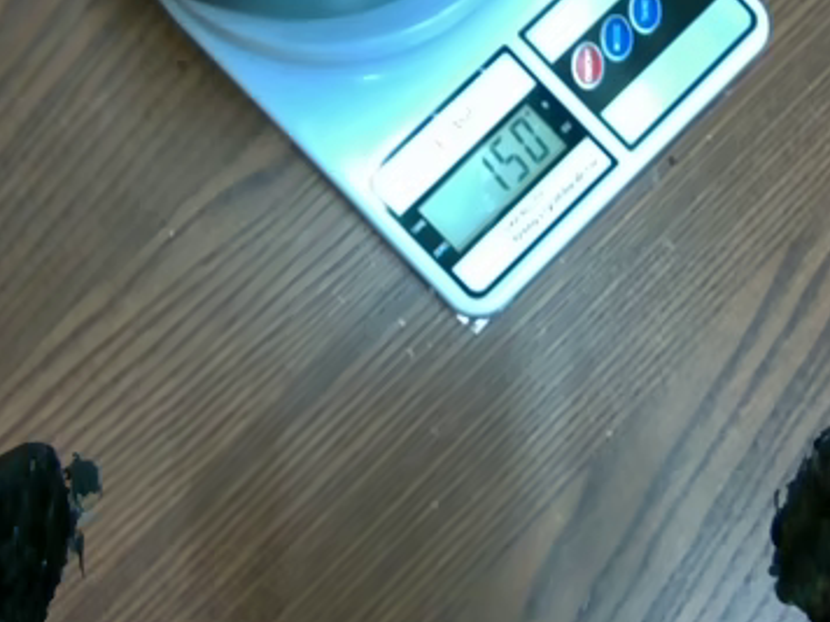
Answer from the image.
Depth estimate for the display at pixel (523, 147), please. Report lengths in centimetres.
Roughly 25.6 centimetres.
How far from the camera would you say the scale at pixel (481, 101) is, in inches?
Roughly 10.1 inches.
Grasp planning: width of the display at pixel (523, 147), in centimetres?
Roughly 2.0 centimetres.
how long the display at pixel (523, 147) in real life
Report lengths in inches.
Roughly 2.0 inches.
